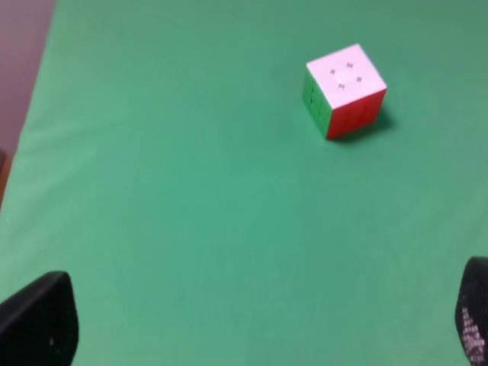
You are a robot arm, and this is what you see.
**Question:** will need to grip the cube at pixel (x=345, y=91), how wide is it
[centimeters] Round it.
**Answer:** Approx. 7 cm.

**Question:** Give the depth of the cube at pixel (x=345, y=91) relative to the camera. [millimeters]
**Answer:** Approx. 412 mm.

